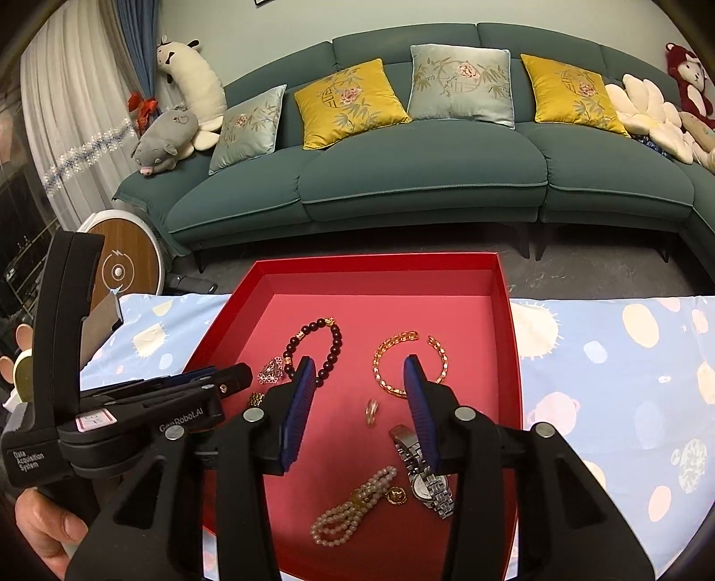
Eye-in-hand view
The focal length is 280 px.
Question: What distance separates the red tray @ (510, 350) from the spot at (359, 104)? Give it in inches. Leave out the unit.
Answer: 40.9

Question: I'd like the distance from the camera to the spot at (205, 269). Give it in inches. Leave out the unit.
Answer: 49.8

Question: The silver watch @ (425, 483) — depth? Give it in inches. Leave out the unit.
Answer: 5.2

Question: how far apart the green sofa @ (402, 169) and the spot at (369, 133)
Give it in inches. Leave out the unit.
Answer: 12.7

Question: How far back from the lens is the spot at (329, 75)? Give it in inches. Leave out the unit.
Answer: 40.9

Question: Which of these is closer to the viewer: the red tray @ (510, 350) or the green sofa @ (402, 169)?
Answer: red tray

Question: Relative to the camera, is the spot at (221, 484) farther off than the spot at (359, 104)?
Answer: no

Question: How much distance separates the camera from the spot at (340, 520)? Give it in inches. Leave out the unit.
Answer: 4.8

